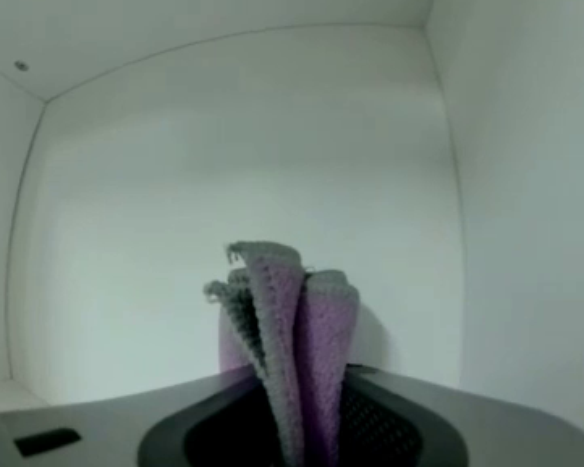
Q: Give an estimate of the distance between the point at column 175, row 265 and the point at column 149, row 122. In cm, please. Leave out the unit.
A: 10.6
Q: Out of the point at column 126, row 299 and the purple cloth at pixel column 292, row 317, which one is the farther away?
A: point at column 126, row 299
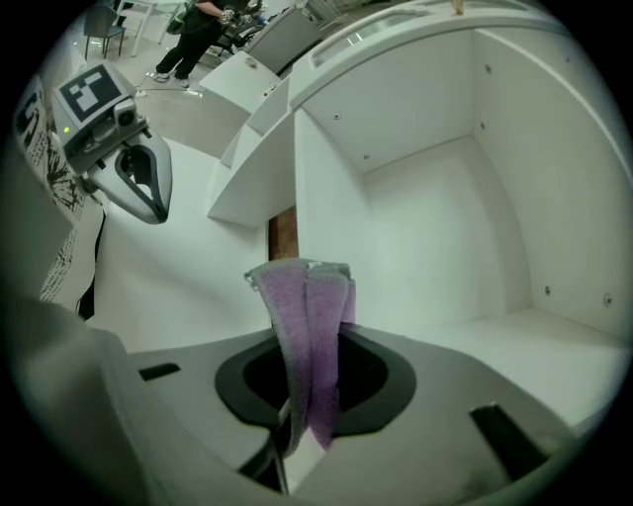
Q: Give an estimate of the distance between the point at column 300, row 358 and the cloth at pixel column 308, row 331. In cm, please. Leave out the unit.
A: 1.5
Q: Out of the point at column 366, row 247 and the cloth at pixel column 308, row 331, which one is the farther away?
A: point at column 366, row 247
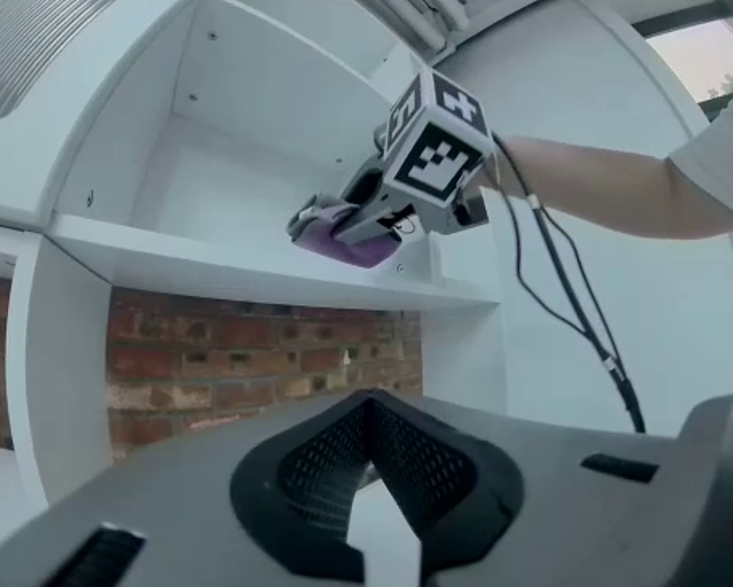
Q: Give an estimate of the distance between the cloth at pixel column 341, row 243 and the point at column 150, row 311. In cm, please. Leave out the unit.
A: 35.4
Q: Out of the point at column 270, row 216 and the cloth at pixel column 341, row 243, which one is the farther away?
A: point at column 270, row 216
